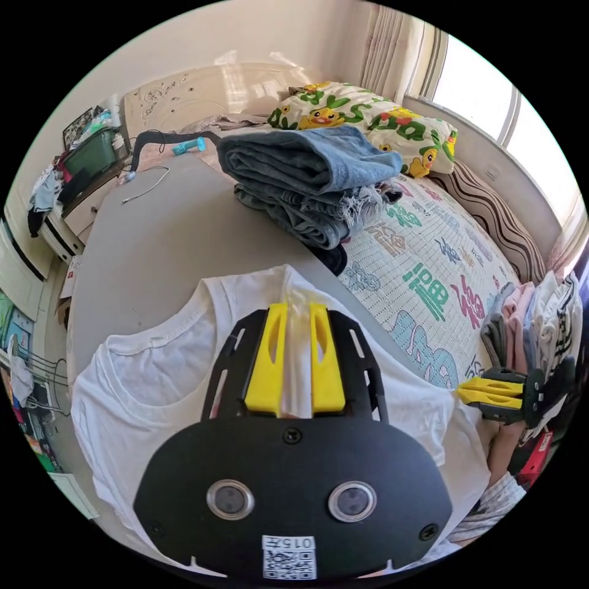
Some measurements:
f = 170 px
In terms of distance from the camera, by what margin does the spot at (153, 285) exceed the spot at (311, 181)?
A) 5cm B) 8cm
A)
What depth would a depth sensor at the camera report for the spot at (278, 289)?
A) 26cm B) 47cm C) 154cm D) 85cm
A)
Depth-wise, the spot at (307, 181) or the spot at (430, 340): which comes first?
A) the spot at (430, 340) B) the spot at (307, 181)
B)
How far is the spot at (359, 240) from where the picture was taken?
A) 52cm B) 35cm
B)
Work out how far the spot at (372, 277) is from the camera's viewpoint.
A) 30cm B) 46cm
A)
